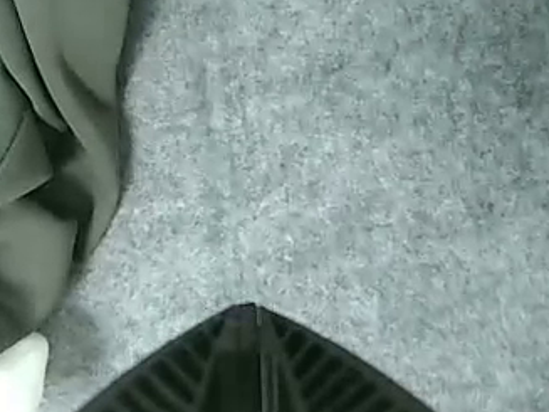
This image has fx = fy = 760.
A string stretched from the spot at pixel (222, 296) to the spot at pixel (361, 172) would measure six centimetres.
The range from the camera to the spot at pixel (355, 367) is eleven centimetres.
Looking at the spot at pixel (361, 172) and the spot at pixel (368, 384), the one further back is the spot at pixel (361, 172).
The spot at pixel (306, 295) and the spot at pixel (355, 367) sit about fourteen centimetres from each other.
